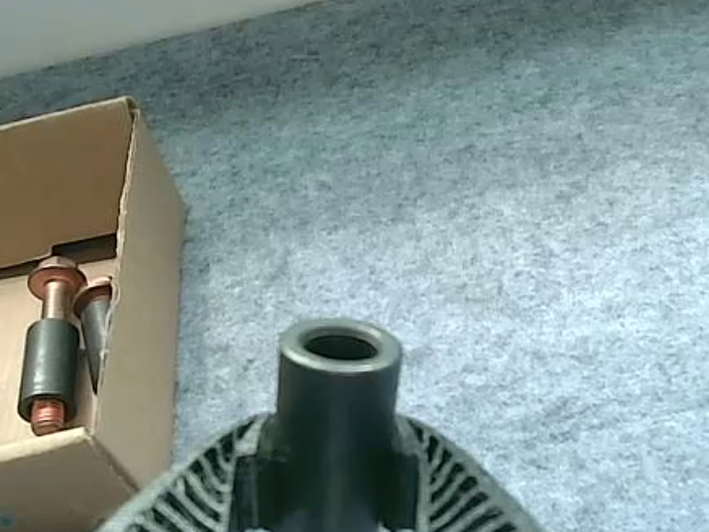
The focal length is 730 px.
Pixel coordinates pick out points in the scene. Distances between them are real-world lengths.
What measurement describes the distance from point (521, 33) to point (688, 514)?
0.25 m

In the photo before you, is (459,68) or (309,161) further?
(459,68)

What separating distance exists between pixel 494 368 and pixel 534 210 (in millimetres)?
75

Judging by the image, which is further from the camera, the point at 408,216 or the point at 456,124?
the point at 456,124

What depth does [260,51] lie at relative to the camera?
1.309 feet

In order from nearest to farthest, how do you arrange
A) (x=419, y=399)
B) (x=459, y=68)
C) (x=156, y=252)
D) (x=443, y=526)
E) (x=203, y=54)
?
1. (x=443, y=526)
2. (x=419, y=399)
3. (x=156, y=252)
4. (x=459, y=68)
5. (x=203, y=54)

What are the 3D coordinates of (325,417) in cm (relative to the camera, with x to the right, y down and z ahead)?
(-0.4, 2.2, 10.4)

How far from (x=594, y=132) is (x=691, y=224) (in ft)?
0.21

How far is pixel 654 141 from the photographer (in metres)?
0.29

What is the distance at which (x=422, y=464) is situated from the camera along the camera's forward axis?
0.11 m

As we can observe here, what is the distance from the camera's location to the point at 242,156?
336 millimetres

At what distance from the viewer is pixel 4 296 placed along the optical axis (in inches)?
11.71

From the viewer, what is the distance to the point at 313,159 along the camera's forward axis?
12.76 inches

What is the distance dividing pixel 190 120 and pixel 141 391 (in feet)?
0.61

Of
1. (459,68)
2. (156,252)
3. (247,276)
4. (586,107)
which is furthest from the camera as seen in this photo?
(459,68)

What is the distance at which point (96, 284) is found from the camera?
26.1cm

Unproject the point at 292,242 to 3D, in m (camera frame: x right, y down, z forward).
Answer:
(-0.024, -0.009, 0.289)

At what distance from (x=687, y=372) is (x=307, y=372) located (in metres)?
0.15

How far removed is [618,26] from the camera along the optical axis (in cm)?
35.1

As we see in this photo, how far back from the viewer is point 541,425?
8.37 inches

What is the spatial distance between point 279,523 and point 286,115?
10.45 inches

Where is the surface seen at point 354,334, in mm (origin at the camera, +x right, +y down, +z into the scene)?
(0, 11, 114)

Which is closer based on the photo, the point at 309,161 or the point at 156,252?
the point at 156,252
